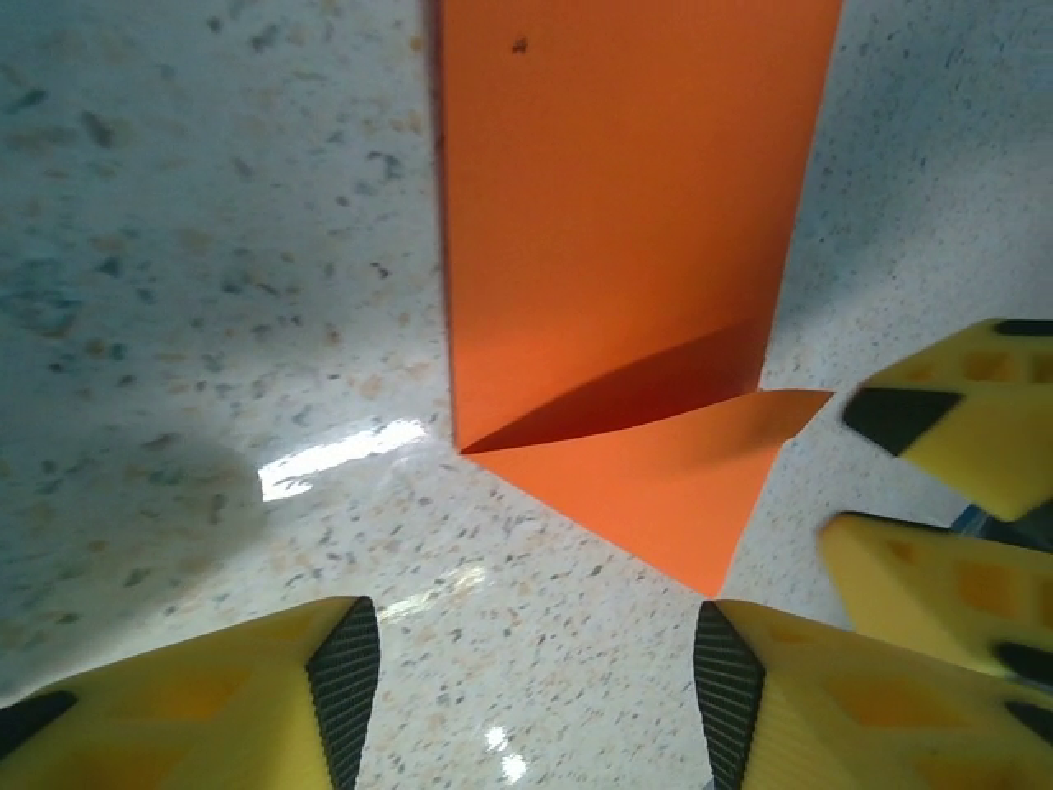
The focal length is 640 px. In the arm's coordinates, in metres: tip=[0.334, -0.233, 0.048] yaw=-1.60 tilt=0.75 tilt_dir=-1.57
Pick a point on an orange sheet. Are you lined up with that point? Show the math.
Orange sheet: pixel (630, 135)
Spot straight below the gripper: (398, 514)
Gap right in the image ~ 0.056 m
Gap up in the image ~ 0.063 m
Image right, in the arm's axes = (cos(yaw), sin(yaw)) = (cos(-1.60), sin(-1.60)) = (-0.029, -1.000)
Image up, in the arm's axes = (-sin(yaw), cos(yaw)) = (1.000, -0.029)
Move = gap right * image right + gap up * image up = 0.056 * (-0.029, -1.000) + 0.063 * (1.000, -0.029) = (0.061, -0.058) m
Goal = tip + move = (0.334, -0.233) + (0.061, -0.058) = (0.395, -0.291) m
Length of the move = sqrt(0.061**2 + (-0.058)**2) = 0.084 m
Lined up (within 0.02 m)? 0.084 >= 0.02, so no
